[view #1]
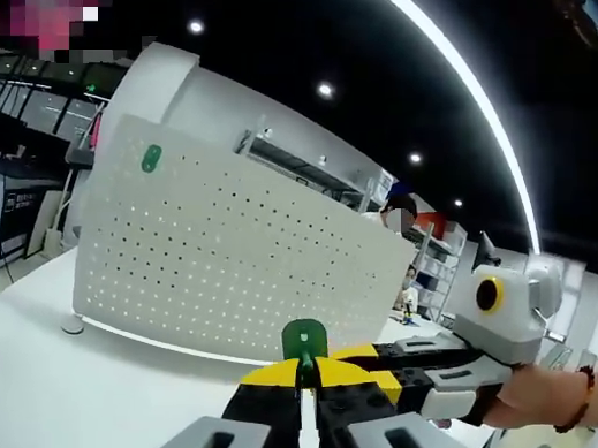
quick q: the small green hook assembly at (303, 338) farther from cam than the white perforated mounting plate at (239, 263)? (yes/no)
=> No.
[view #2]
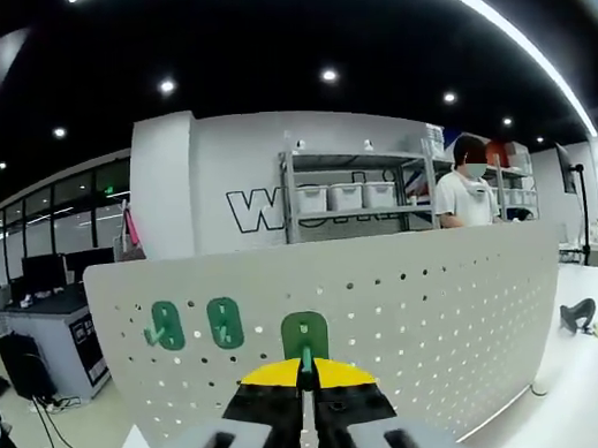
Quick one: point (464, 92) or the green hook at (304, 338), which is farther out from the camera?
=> Point (464, 92).
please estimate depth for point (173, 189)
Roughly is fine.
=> Around 220 centimetres.
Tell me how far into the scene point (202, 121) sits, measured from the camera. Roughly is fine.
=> About 255 centimetres from the camera.
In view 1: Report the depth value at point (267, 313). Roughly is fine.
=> About 44 centimetres.
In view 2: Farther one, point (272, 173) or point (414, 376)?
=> Point (272, 173), by depth.
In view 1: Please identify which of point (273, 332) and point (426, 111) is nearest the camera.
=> Pretty sure it's point (273, 332).
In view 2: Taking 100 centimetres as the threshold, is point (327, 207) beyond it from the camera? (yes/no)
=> Yes.
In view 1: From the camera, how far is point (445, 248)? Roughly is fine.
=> The camera is 389 centimetres from point (445, 248).
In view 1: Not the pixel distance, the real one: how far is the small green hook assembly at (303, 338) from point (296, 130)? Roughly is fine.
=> 317 centimetres
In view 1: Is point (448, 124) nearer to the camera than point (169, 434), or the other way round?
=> Point (169, 434) is closest.
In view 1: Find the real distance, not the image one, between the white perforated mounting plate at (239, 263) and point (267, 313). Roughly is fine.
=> Best guess: 12 centimetres.
